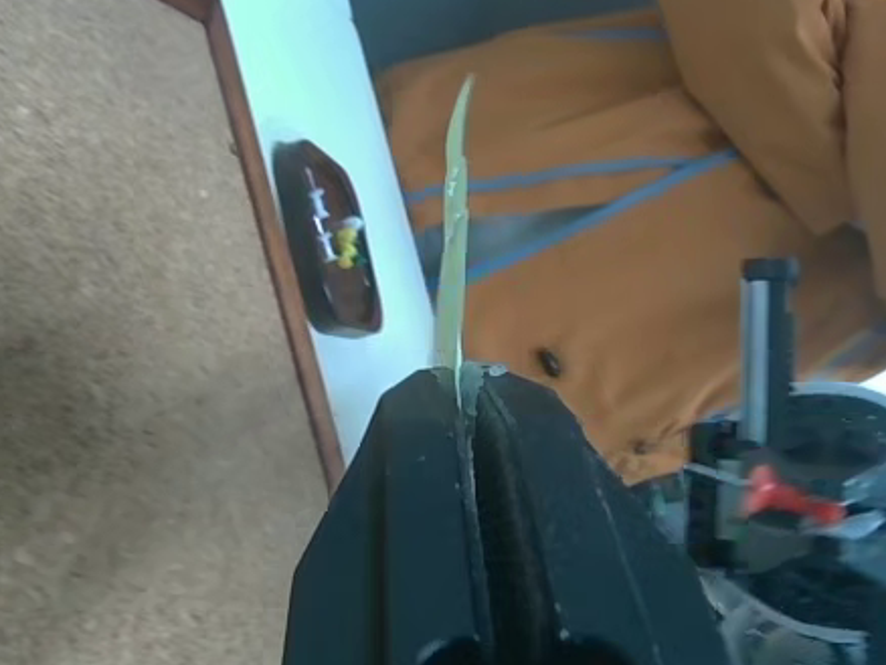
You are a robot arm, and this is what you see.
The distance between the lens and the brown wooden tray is 14.5 in.
